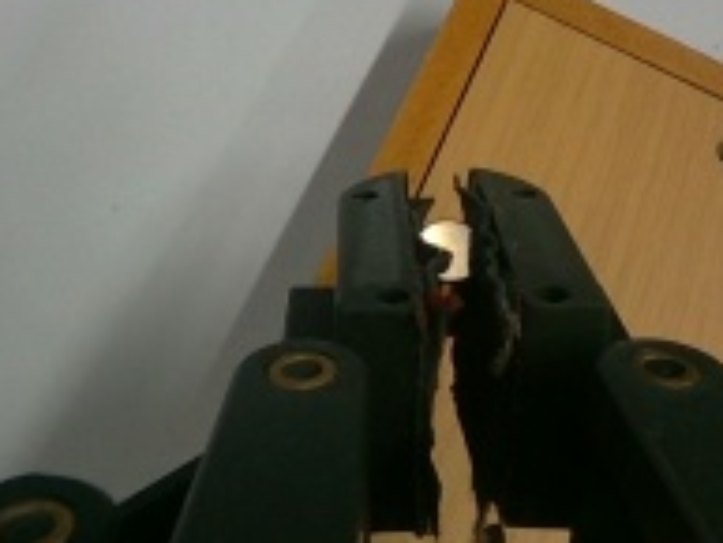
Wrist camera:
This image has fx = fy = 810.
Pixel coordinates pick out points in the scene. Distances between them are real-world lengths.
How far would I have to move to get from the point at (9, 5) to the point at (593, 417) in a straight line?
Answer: roughly 5.1 inches
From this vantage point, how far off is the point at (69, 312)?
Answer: roughly 5.2 inches
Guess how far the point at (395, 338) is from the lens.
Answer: roughly 3.1 inches
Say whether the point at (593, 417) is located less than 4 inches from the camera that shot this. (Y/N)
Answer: Y
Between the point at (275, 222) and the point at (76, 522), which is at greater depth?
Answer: the point at (275, 222)
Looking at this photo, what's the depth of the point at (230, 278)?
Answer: roughly 5.6 inches
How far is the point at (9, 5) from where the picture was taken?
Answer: roughly 5.8 inches
